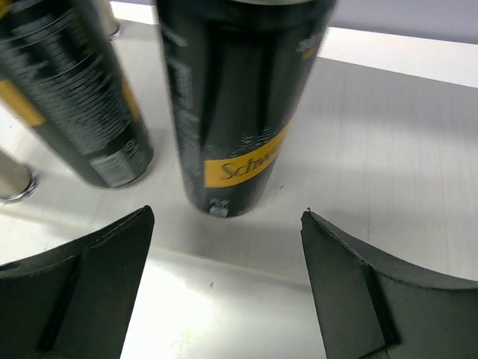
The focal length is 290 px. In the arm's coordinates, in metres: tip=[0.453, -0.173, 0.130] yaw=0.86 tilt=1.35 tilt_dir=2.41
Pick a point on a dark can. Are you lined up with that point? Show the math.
Dark can: at (63, 81)
Where the gripper would land if lowered straight down: (223, 242)
Gap right in the image ≈ -0.069 m
Gap up in the image ≈ 0.037 m
Image right, in the arm's axes = (cos(yaw), sin(yaw)) = (cos(0.86), sin(0.86)) = (0.652, 0.758)
Image up, in the arm's axes = (-sin(yaw), cos(yaw)) = (-0.758, 0.652)
Move = gap right × image right + gap up × image up = -0.069 × (0.652, 0.758) + 0.037 × (-0.758, 0.652) = (-0.073, -0.028) m
Target = tip + move = (0.453, -0.173) + (-0.073, -0.028) = (0.380, -0.201) m
Length of the move = √((-0.073)² + (-0.028)²) = 0.078 m
Lined up (within 0.02 m)? 0.078 ≥ 0.02, so no
